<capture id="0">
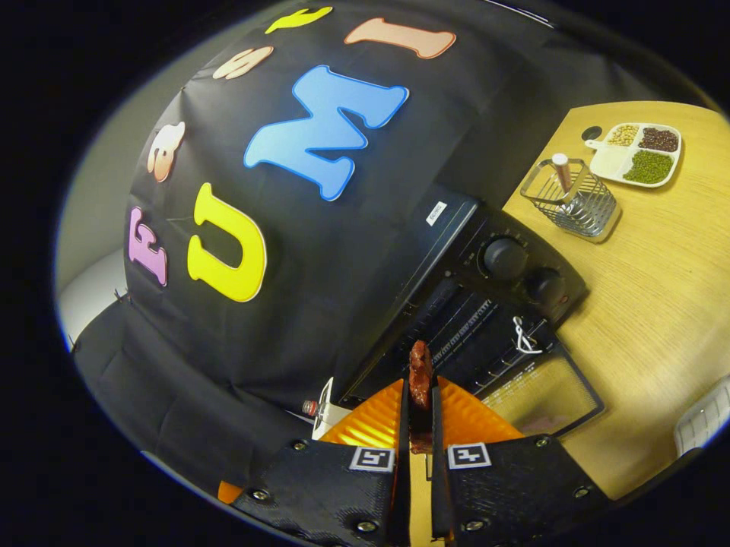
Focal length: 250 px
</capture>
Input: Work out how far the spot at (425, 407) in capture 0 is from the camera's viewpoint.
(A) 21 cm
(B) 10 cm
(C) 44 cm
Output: (B) 10 cm
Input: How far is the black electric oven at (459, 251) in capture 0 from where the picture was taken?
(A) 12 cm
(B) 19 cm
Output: (B) 19 cm
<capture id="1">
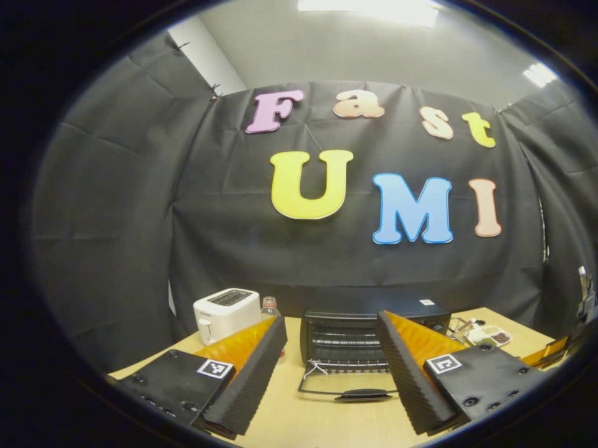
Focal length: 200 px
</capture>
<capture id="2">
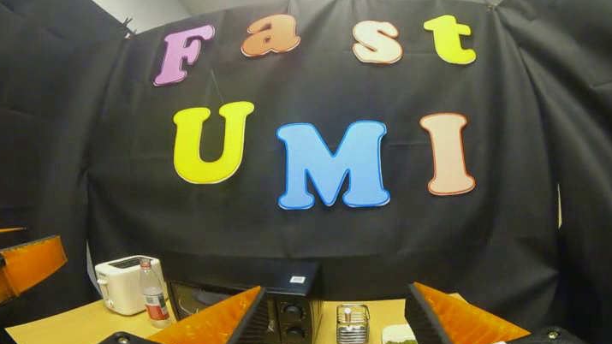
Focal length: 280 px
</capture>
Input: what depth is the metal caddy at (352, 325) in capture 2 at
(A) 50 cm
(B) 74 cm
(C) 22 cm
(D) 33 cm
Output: (A) 50 cm
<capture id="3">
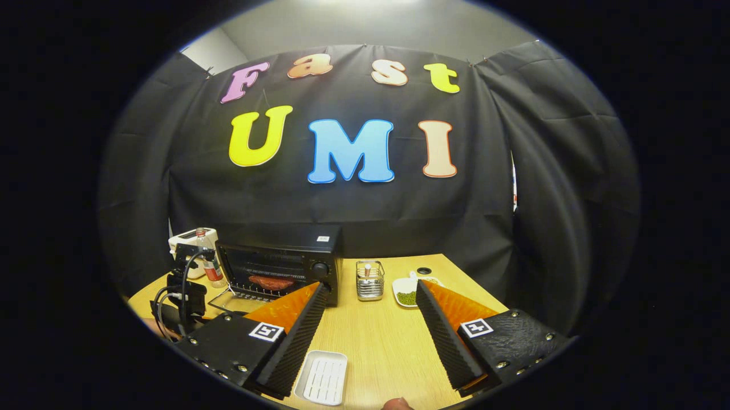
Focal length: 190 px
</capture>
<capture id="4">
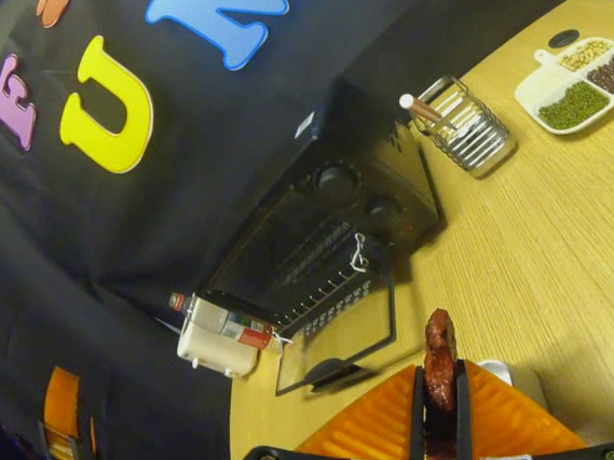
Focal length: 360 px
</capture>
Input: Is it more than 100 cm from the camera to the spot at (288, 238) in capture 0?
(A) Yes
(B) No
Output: (B) No
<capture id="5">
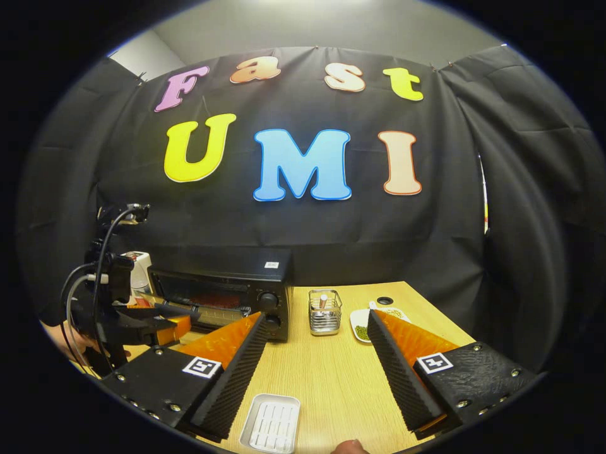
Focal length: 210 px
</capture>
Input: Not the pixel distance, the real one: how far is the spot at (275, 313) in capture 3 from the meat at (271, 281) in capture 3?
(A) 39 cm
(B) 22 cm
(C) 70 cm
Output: (A) 39 cm
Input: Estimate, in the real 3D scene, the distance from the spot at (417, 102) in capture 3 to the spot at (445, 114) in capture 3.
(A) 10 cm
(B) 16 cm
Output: (B) 16 cm
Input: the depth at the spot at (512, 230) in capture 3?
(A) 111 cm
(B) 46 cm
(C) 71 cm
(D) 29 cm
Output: (C) 71 cm
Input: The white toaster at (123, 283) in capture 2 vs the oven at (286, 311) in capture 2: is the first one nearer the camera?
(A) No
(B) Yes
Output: (A) No
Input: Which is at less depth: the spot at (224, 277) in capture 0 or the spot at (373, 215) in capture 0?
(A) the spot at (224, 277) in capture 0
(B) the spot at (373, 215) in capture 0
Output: (B) the spot at (373, 215) in capture 0
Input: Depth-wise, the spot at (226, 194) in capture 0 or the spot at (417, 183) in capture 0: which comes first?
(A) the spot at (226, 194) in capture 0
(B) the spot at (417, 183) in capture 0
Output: (B) the spot at (417, 183) in capture 0
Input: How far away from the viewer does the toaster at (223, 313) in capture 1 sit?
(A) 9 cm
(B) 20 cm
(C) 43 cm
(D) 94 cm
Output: (C) 43 cm
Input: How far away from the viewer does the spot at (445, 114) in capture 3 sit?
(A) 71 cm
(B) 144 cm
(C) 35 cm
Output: (A) 71 cm
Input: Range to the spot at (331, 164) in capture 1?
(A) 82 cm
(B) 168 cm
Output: (A) 82 cm
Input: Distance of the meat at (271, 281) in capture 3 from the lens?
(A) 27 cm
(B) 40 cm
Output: (B) 40 cm
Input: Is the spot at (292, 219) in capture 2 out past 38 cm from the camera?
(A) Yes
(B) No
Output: (A) Yes
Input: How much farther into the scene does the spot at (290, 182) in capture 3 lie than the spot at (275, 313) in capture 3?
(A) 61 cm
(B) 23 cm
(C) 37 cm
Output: (A) 61 cm
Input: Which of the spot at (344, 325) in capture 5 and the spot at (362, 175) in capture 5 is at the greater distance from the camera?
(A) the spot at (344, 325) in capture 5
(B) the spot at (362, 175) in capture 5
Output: (B) the spot at (362, 175) in capture 5
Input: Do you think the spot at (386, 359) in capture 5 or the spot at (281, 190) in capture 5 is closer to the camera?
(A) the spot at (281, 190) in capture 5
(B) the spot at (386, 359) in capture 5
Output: (B) the spot at (386, 359) in capture 5
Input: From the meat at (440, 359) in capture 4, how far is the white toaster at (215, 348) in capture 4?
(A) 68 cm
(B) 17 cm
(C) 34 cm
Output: (A) 68 cm
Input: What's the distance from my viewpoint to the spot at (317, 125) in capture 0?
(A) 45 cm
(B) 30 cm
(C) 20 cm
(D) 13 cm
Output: (A) 45 cm
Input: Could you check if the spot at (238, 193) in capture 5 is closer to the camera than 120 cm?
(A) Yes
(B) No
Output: (A) Yes
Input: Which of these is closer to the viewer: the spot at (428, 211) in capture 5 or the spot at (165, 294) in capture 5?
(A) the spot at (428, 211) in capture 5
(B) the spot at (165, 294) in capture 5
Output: (B) the spot at (165, 294) in capture 5
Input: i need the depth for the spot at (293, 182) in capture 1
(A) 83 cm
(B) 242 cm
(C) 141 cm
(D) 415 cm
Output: (A) 83 cm
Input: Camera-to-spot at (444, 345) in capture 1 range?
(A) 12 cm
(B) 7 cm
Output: (B) 7 cm
